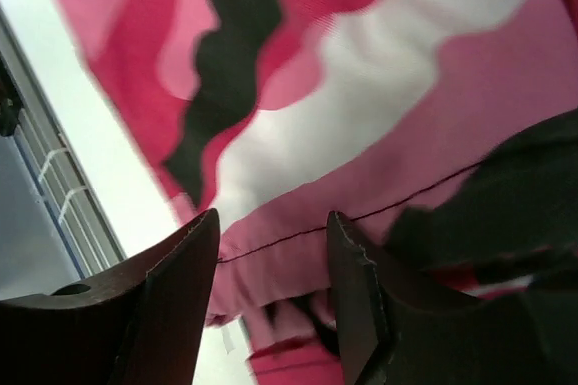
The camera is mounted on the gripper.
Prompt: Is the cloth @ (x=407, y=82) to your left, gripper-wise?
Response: No.

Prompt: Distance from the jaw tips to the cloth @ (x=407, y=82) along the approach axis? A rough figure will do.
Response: About 0.02m.

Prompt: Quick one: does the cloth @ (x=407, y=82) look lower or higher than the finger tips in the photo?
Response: Higher.

